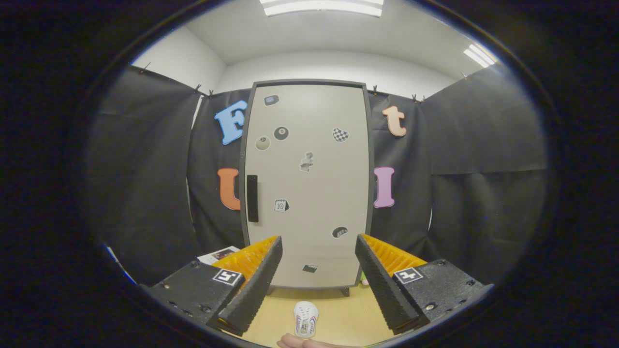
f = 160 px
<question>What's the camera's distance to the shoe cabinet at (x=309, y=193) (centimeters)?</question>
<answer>The shoe cabinet at (x=309, y=193) lies at roughly 42.1 centimeters from the camera.</answer>
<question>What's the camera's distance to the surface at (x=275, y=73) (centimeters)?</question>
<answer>The surface at (x=275, y=73) lies at roughly 119.2 centimeters from the camera.</answer>
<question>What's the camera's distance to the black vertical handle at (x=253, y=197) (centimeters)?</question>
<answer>The black vertical handle at (x=253, y=197) lies at roughly 40.1 centimeters from the camera.</answer>
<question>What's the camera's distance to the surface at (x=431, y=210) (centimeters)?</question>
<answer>The surface at (x=431, y=210) lies at roughly 85.3 centimeters from the camera.</answer>
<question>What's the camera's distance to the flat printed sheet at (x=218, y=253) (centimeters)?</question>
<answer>The flat printed sheet at (x=218, y=253) lies at roughly 60.9 centimeters from the camera.</answer>
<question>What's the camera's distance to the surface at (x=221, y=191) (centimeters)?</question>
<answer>The surface at (x=221, y=191) lies at roughly 94.4 centimeters from the camera.</answer>
